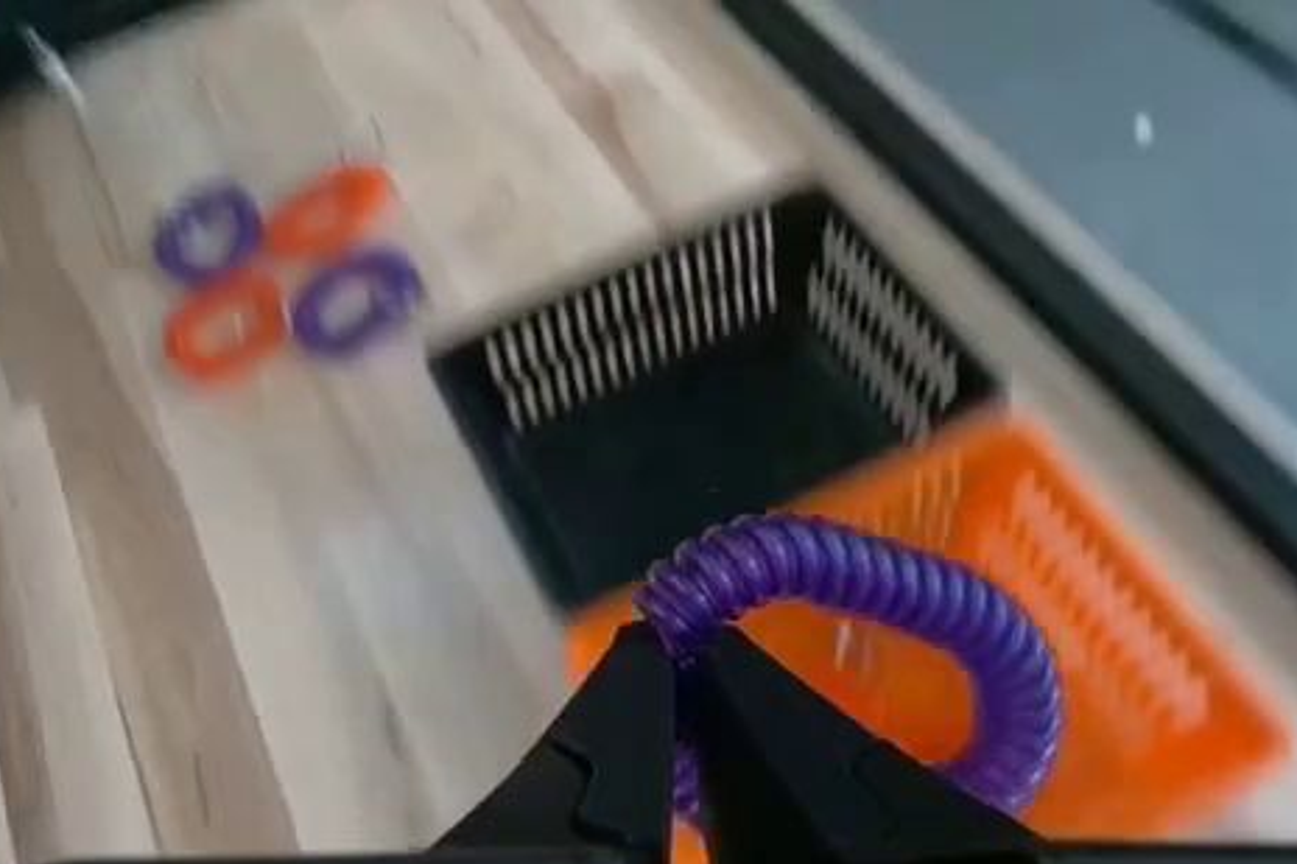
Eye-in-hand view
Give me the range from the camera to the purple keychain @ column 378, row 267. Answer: Approximately 0.390m.
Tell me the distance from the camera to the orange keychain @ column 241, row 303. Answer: It's roughly 0.389m from the lens.
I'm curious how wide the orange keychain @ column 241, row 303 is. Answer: The orange keychain @ column 241, row 303: about 0.052m.
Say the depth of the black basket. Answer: Roughly 0.344m.
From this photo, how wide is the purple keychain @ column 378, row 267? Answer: Something like 0.057m.
